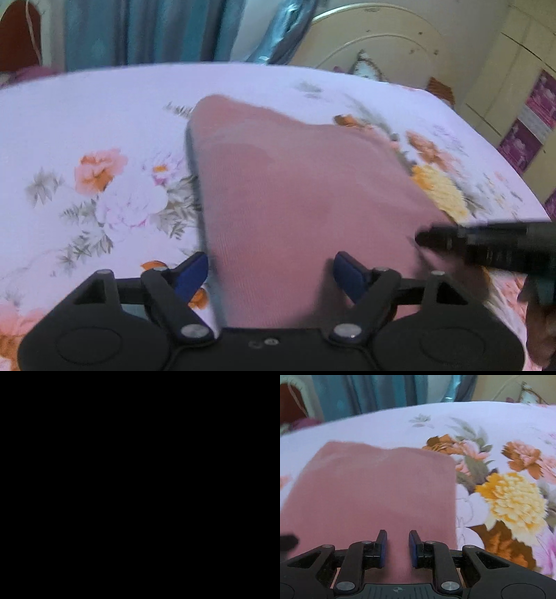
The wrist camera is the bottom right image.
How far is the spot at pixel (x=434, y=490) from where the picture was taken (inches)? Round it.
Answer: 8
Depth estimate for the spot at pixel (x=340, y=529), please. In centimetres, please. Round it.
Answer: 16
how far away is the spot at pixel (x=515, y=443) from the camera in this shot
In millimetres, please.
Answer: 326
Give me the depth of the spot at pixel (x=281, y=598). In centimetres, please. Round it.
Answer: 4
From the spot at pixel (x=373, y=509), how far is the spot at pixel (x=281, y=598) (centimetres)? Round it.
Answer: 14
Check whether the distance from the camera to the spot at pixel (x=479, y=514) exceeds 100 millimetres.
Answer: yep
